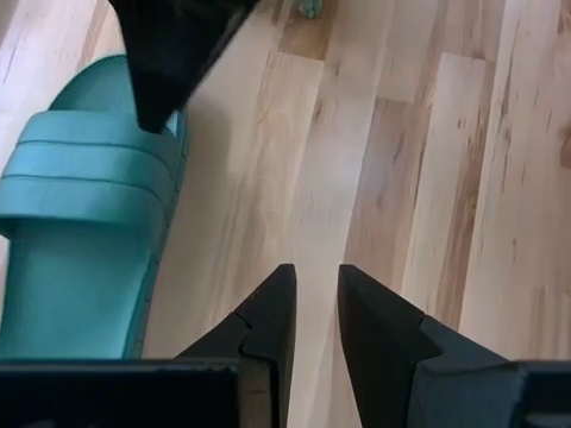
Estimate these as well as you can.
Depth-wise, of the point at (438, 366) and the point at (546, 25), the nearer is the point at (438, 366).
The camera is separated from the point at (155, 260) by 9.9 inches.
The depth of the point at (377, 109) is 11.7 inches.
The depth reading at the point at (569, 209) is 11.2 inches.
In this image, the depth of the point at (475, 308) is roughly 10.7 inches.
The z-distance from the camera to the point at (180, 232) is 11.0 inches.
